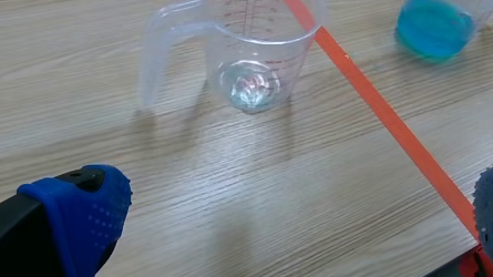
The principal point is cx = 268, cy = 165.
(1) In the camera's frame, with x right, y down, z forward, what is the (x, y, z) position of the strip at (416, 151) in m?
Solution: (0.127, -0.013, 0.375)
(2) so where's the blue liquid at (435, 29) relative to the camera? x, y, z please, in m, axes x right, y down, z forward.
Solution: (0.163, -0.134, 0.422)
